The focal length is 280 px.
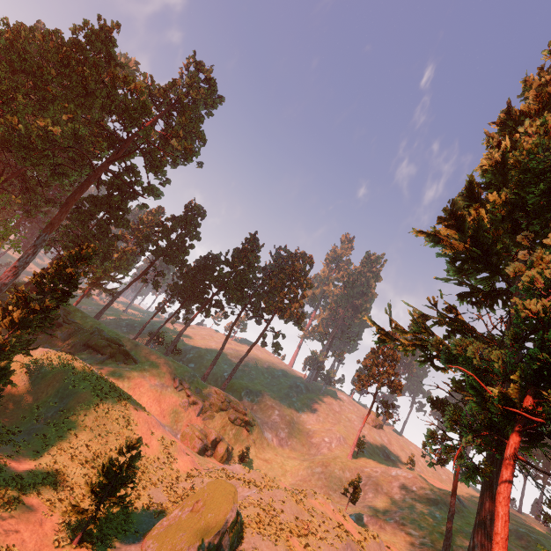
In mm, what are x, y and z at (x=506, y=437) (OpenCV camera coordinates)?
(16127, 11361, 19633)

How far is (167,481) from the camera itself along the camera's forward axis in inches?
995

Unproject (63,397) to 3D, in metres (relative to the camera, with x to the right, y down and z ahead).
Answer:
(-20.74, 11.96, 27.52)

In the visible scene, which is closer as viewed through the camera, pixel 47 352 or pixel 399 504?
pixel 47 352

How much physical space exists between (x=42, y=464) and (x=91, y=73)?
1671 inches

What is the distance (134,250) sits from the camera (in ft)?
212

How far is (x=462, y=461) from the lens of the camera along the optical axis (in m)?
16.5

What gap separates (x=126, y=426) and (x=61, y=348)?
67.5 ft

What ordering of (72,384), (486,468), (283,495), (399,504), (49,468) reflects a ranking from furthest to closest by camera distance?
(399,504) → (72,384) → (283,495) → (49,468) → (486,468)

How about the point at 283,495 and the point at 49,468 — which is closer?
the point at 49,468

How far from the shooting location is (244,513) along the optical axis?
72.1 ft

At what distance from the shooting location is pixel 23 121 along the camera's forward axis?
34.3m

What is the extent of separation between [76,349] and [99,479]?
97.7 ft

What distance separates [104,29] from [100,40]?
1.50 meters

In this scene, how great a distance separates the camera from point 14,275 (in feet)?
108

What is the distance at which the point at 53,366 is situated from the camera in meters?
28.9

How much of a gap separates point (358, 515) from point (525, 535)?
2686 centimetres

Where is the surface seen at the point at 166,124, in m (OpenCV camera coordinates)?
(-19.08, -26.41, 49.47)

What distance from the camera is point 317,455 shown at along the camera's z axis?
4916 centimetres

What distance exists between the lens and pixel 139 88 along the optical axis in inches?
1386

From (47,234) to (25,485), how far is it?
27.5 metres

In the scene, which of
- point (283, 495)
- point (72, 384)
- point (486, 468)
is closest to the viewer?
point (486, 468)
